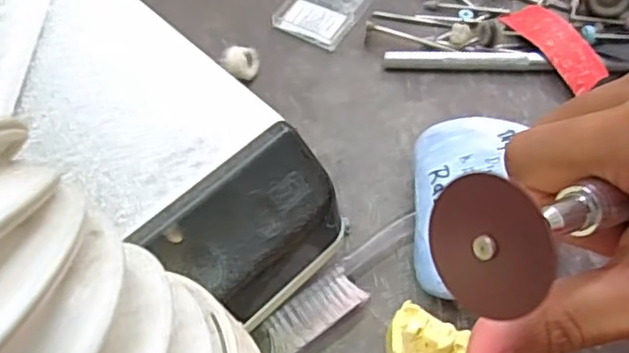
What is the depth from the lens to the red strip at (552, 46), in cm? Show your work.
Edges: (521, 9), (596, 85)
True span parallel to the image plane ≈ 5.0 cm
Apparent span = √((596 - 521)² + (85 - 9)²) = 107 px
Focal length ≈ 650 px
Distance from the camera = focal length × true span / apparent span = 650 × 5.0 / 107 = 30.4 cm
